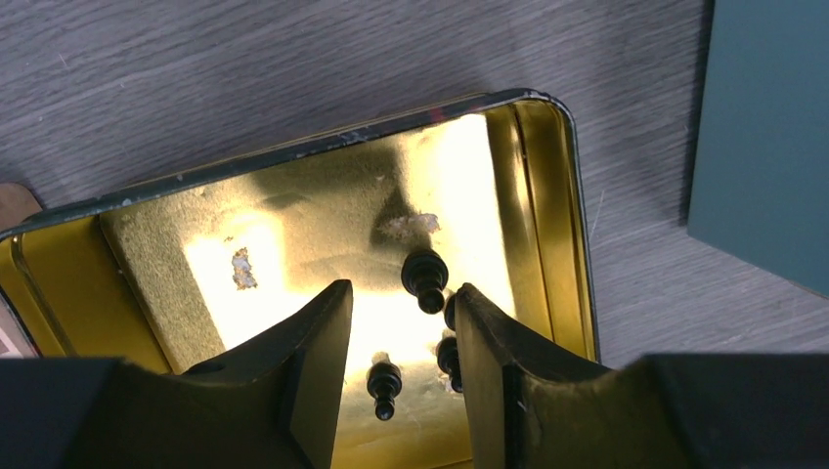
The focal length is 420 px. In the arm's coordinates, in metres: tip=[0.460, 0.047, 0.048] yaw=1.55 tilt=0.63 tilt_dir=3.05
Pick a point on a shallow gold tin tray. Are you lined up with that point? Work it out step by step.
Shallow gold tin tray: pixel (156, 271)
Going straight down, the gripper lands at: (398, 267)
Gap right in the image: about -0.099 m
Gap up in the image: about 0.000 m
Image right, in the arm's axes = (cos(yaw), sin(yaw)) = (cos(1.55), sin(1.55)) = (0.021, 1.000)
Image up, in the arm's axes = (-sin(yaw), cos(yaw)) = (-1.000, 0.021)
Move = gap right * image right + gap up * image up = -0.099 * (0.021, 1.000) + 0.000 * (-1.000, 0.021) = (-0.002, -0.099) m
Target = tip + move = (0.460, 0.047) + (-0.002, -0.099) = (0.458, -0.052) m
Distance to move = sqrt((-0.002)^2 + (-0.099)^2) = 0.099 m
Lined up (within 0.02 m)? 0.099 >= 0.02, so no
